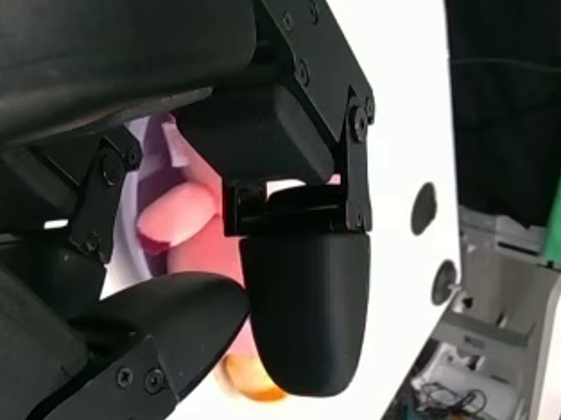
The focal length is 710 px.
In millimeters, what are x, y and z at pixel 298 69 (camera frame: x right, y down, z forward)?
(3, -22, 116)

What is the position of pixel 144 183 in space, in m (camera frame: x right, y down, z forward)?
(-0.068, -0.013, 0.358)

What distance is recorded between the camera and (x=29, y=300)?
90 millimetres

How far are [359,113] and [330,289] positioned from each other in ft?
0.114

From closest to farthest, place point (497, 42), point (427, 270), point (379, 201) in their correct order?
point (379, 201)
point (427, 270)
point (497, 42)

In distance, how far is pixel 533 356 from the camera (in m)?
1.336

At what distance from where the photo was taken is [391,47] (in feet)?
2.011

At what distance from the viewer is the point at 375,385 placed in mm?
758

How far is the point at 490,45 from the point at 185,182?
0.714 m

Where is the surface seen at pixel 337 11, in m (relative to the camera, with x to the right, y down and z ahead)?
(0.042, -0.145, 0.531)

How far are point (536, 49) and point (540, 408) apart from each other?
76.1 cm

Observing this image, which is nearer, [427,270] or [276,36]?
[276,36]

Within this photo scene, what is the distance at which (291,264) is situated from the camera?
0.138 metres

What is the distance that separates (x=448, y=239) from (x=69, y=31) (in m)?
0.808

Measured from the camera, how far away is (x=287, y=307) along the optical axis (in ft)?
0.459

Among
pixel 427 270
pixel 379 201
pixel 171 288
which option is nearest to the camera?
pixel 171 288

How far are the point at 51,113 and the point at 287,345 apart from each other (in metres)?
0.088

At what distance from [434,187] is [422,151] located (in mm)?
64

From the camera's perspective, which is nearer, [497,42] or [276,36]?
[276,36]

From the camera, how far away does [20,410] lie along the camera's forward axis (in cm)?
8.8

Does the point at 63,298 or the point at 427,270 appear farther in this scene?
the point at 427,270

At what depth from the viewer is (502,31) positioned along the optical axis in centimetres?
95.3

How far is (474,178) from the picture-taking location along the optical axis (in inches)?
43.57
